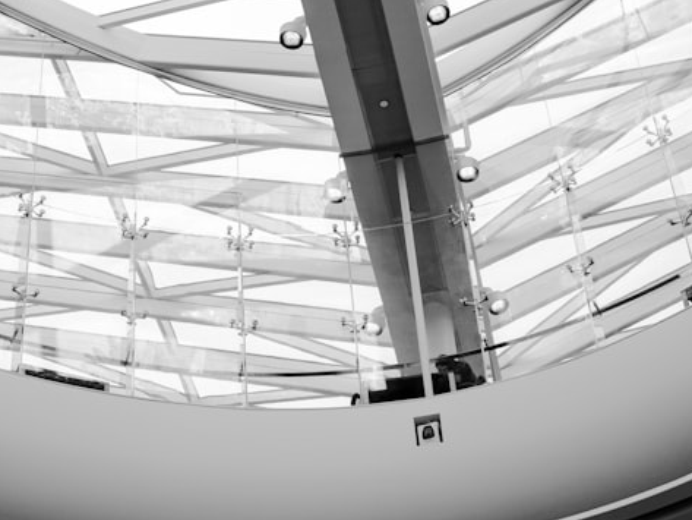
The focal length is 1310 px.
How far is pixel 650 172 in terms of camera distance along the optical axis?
513 inches

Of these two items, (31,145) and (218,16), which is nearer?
(31,145)

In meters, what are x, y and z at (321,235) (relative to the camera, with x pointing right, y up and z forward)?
(-0.27, 0.27, 14.17)

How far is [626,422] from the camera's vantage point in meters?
11.8

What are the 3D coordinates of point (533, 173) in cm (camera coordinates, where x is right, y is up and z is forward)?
(196, 91, 1401)

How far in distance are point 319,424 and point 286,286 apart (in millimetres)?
1740

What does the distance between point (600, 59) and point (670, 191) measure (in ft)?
8.61

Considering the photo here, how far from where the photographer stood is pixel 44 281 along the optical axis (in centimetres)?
1285

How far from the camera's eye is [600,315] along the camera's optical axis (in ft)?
41.3

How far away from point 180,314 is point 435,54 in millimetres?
6150

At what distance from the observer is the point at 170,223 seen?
1388cm

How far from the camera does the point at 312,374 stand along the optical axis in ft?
42.6

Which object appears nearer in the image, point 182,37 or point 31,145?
point 31,145

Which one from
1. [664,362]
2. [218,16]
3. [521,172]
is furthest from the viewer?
[218,16]

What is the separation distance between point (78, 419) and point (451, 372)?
3.60 meters

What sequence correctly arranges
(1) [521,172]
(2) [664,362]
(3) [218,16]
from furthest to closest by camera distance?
(3) [218,16] → (1) [521,172] → (2) [664,362]

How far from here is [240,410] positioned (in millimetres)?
12629

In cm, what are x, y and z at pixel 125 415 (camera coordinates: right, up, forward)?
(-206, -145, 1222)

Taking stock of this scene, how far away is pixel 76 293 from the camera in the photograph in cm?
1283

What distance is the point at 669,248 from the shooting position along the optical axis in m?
12.4

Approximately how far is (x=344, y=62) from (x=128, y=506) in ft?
20.3

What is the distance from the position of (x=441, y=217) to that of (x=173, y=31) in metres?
6.32

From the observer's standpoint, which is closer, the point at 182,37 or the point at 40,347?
the point at 40,347
